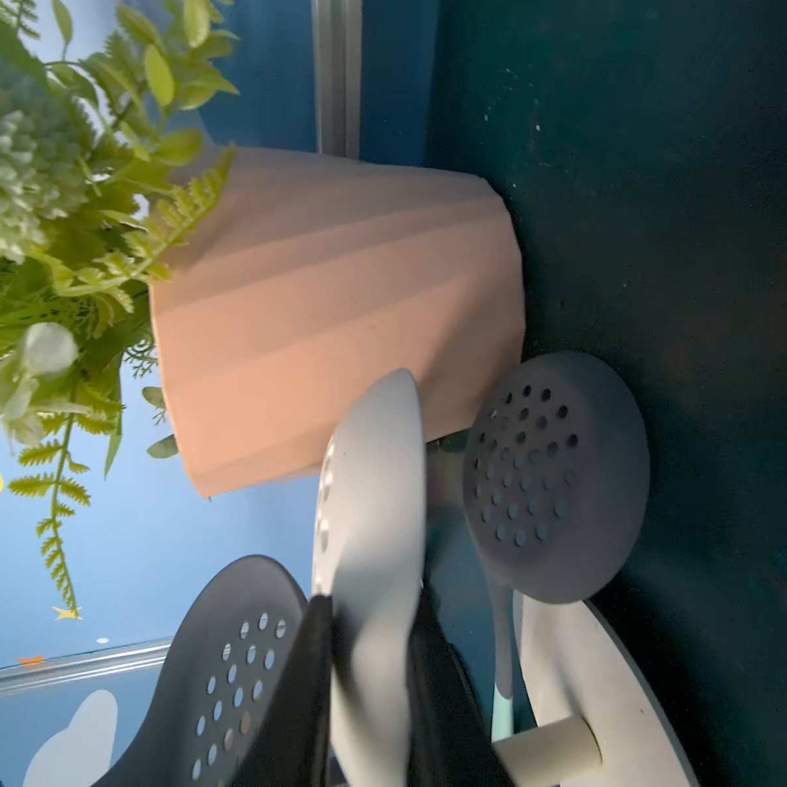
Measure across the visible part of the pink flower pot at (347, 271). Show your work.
Real size ≈ 18.0 cm
Edge pixels: (156, 337), (519, 259)
Size in pixels = sqrt((519 - 156)^2 + (337 - 259)^2) = 371 px
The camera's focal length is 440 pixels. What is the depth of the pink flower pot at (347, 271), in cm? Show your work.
Distance = focal length * real size / size in pixels = 440 * 18.0 / 371 = 21.3 cm
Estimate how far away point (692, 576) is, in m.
0.145
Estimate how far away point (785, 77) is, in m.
0.107
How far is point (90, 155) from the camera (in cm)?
15.7
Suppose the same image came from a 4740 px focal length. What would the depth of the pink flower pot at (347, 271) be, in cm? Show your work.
Distance = focal length * real size / size in pixels = 4740 * 18.0 / 371 = 230.0 cm
